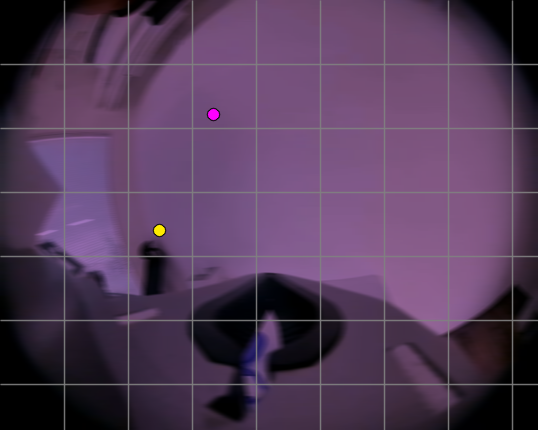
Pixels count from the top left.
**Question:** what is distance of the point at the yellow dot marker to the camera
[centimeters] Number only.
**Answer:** 77.8

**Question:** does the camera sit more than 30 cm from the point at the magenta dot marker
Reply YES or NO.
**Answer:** YES.

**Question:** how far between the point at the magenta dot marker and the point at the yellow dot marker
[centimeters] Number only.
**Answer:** 90.6

